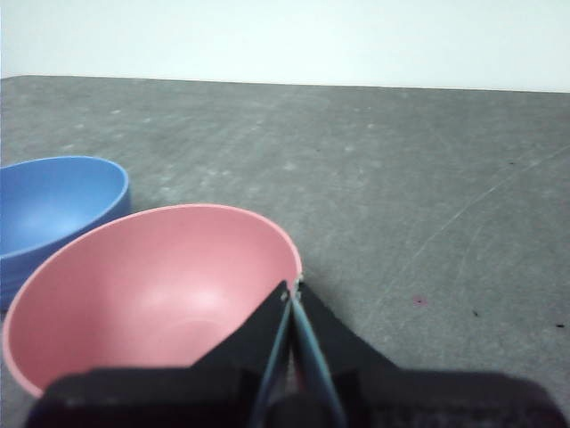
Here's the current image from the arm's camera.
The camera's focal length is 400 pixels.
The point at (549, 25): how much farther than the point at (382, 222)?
255 millimetres.
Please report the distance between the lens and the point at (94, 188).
357 millimetres.
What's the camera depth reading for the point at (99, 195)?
357 millimetres.
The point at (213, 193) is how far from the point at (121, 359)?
244 millimetres.
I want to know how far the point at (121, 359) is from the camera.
210 millimetres.
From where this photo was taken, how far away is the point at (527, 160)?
462 millimetres.
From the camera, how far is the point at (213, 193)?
434 millimetres.
